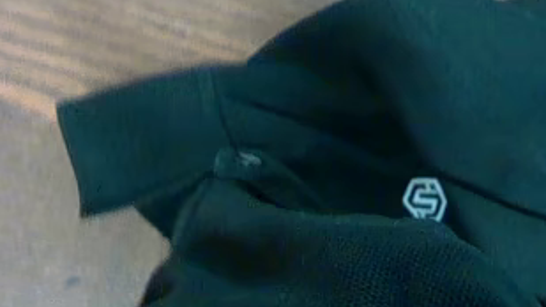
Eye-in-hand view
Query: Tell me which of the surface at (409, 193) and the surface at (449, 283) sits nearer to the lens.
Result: surface at (449, 283)
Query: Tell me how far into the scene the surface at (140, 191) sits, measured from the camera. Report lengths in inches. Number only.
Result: 10.9
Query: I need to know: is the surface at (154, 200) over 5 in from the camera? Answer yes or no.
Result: yes
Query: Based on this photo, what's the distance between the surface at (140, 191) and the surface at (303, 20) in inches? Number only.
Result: 4.6
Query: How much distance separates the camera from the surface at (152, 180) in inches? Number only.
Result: 10.9
